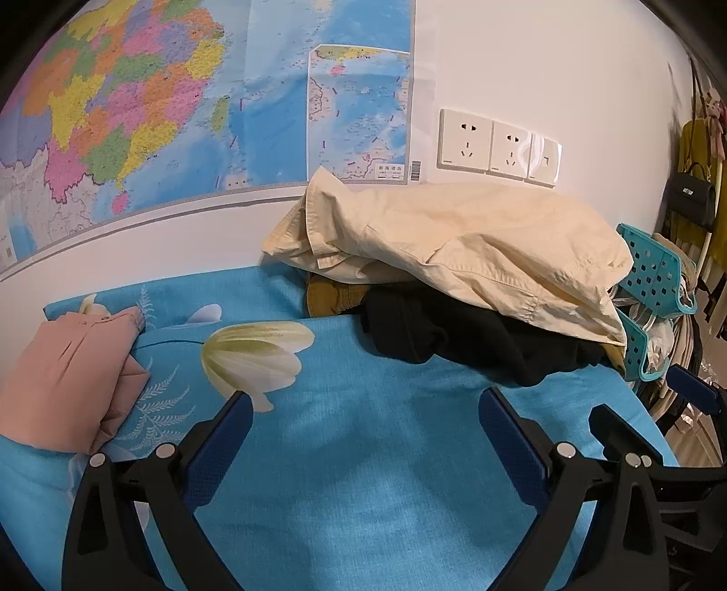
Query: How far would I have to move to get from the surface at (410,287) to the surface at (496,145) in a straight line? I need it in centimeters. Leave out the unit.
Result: 26.1
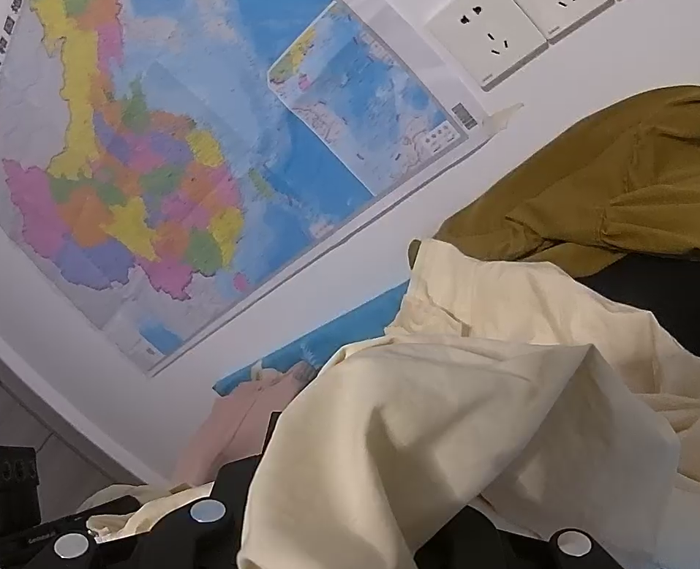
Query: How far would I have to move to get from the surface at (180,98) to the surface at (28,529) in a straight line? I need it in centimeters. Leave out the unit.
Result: 48.5
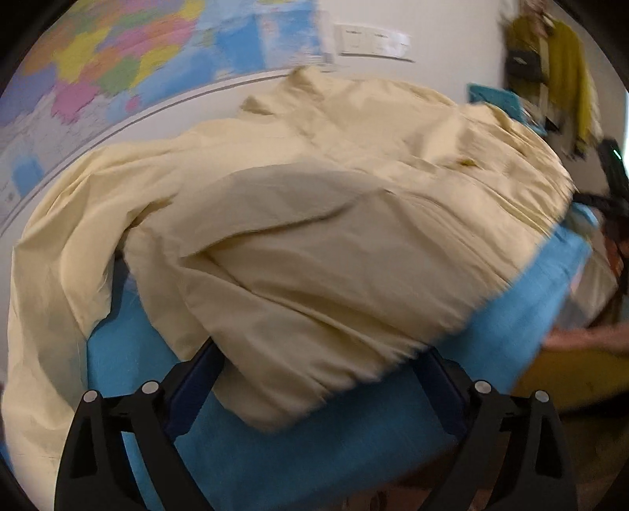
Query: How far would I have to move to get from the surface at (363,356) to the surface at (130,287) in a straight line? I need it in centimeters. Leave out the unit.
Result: 16.0
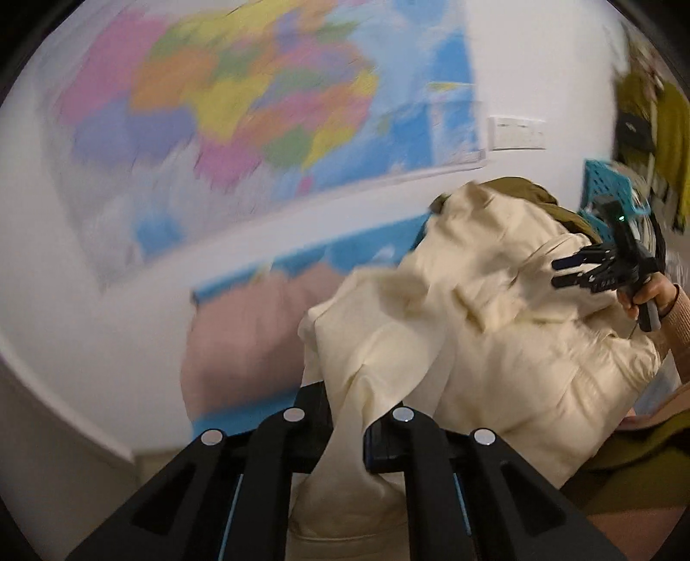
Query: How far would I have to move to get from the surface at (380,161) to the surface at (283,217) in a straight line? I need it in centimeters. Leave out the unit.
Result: 20.6
